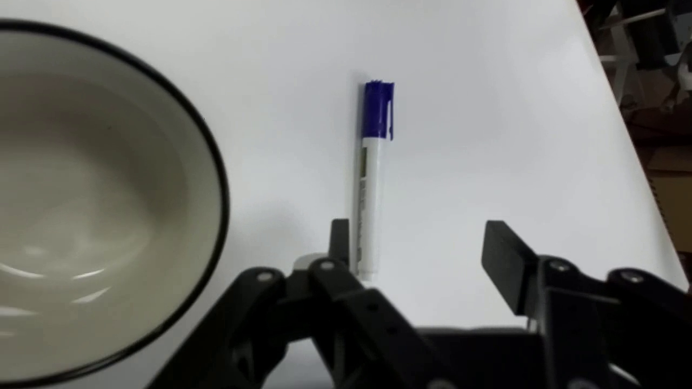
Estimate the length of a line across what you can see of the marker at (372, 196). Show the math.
Physical span ~ 13.4 cm
Endpoints: (367, 280), (380, 81)
Span in pixels = sqrt((380 - 367)**2 + (280 - 81)**2) = 199 px
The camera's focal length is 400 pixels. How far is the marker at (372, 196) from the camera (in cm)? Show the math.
Depth = focal length * physical span / span in pixels = 400 * 13.4 / 199 = 26.9 cm
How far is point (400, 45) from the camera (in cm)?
28.1
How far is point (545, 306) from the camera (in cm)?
9.7
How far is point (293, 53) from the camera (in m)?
0.236
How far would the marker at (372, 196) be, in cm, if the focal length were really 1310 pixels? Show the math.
Depth = focal length * physical span / span in pixels = 1310 * 13.4 / 199 = 88.2 cm
